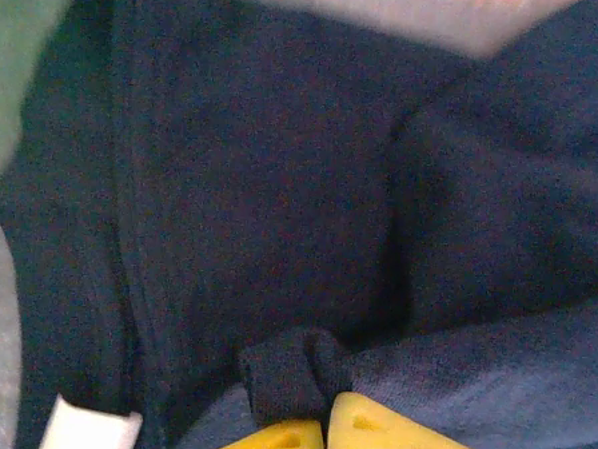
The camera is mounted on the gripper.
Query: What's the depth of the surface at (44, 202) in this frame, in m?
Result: 0.141 metres
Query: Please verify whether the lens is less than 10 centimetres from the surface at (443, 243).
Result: no
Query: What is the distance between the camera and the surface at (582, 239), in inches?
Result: 5.3 inches
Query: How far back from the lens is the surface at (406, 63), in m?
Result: 0.157 metres
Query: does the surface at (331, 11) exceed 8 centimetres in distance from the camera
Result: yes
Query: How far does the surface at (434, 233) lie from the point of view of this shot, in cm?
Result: 14.2 centimetres
